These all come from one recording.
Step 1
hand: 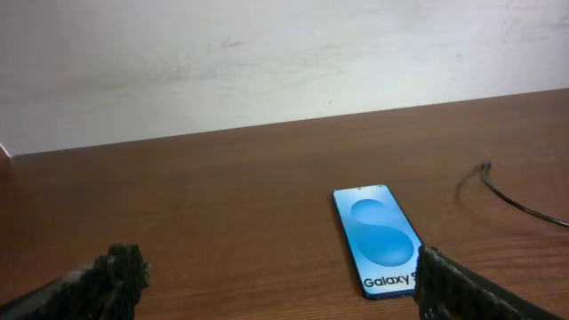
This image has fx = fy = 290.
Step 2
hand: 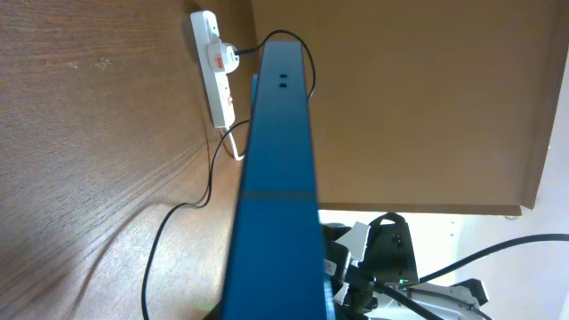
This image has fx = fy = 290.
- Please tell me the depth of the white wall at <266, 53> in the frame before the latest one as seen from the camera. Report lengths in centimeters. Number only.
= 55.4
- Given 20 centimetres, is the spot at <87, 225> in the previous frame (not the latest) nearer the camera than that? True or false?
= False
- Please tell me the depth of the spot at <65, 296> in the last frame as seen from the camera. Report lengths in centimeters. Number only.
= 25.2
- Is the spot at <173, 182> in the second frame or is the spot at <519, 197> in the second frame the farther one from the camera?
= spot at <519, 197> in the second frame
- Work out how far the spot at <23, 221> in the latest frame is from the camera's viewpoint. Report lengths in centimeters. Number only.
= 22.3
